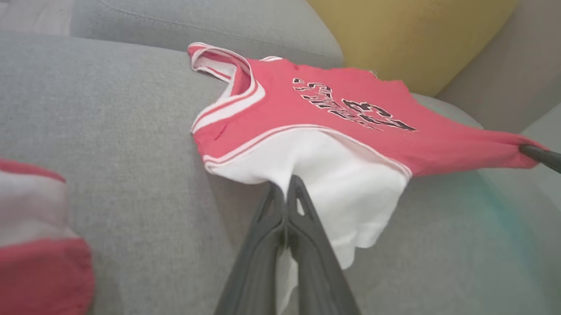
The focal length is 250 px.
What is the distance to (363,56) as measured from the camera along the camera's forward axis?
2.133 ft

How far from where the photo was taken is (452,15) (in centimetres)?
52.8

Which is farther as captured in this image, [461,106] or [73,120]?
[461,106]

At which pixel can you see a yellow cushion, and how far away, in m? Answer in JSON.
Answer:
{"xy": [403, 15], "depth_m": 0.552}

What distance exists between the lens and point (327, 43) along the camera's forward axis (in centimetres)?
61.0

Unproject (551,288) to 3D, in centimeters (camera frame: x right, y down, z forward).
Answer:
(34.5, 16.7, 29.5)

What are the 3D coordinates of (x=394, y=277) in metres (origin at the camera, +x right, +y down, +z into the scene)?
(0.094, 0.100, 0.204)

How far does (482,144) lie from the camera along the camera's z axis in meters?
0.29

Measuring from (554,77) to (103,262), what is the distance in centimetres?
89.3

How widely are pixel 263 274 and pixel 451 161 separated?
0.27 metres

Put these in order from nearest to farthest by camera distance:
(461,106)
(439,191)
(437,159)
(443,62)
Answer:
(437,159) < (439,191) < (443,62) < (461,106)

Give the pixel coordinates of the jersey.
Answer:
[325, 113]

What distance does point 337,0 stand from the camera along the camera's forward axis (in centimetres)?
72.0

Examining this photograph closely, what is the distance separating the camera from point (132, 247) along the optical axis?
0.487 ft

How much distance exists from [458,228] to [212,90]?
310 millimetres

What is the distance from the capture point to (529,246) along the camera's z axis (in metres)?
0.33

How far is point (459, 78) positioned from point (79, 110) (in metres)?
0.90

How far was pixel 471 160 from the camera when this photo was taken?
0.896 feet

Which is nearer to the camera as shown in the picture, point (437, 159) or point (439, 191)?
point (437, 159)
